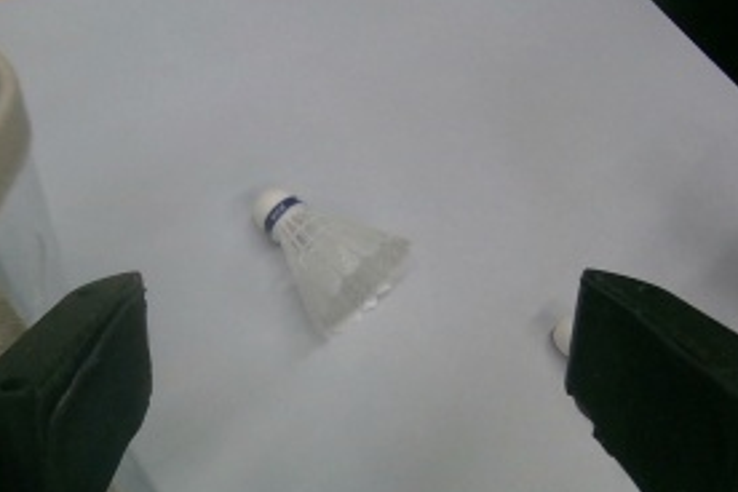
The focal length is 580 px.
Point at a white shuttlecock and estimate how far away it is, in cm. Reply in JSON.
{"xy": [346, 258], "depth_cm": 26.6}
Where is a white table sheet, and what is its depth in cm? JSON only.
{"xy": [469, 92], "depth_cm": 40.9}
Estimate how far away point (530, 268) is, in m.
0.361
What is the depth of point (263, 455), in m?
0.271
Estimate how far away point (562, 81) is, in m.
0.443
